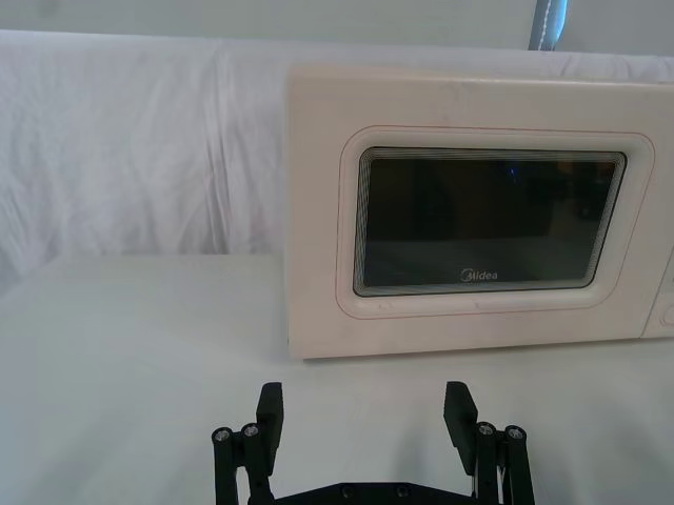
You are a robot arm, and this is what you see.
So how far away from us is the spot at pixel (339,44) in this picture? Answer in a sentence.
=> Measured from the camera, the spot at pixel (339,44) is 24.2 inches away.
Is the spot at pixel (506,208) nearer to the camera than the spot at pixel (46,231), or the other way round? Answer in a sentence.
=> Between the spot at pixel (506,208) and the spot at pixel (46,231), the nearer to the camera turns out to be the spot at pixel (506,208).
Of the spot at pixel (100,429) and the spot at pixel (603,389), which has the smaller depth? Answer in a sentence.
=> The nearer to the camera, of the spot at pixel (100,429) and the spot at pixel (603,389), is the spot at pixel (100,429).
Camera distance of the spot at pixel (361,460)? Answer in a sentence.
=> From where the picture was taken, the spot at pixel (361,460) is about 11.3 inches away.
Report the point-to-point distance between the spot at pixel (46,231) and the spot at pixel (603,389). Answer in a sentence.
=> The real-world distance between the spot at pixel (46,231) and the spot at pixel (603,389) is approximately 30.0 inches.
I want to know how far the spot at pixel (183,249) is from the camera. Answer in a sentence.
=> From where the picture was taken, the spot at pixel (183,249) is about 26.8 inches away.
